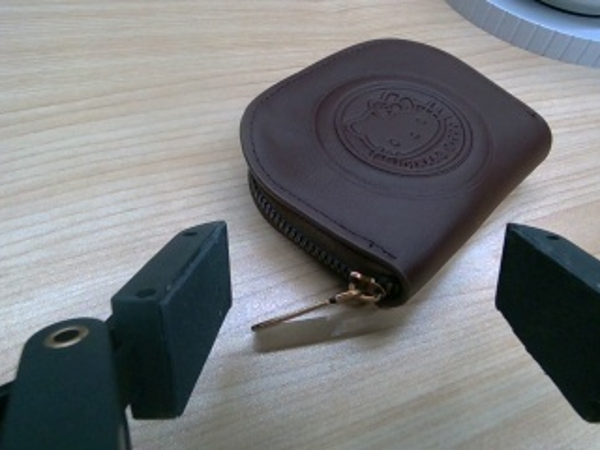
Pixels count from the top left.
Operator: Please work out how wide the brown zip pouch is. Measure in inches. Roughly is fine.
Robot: 3 inches
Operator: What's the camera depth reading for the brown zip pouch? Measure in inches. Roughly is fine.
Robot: 5 inches
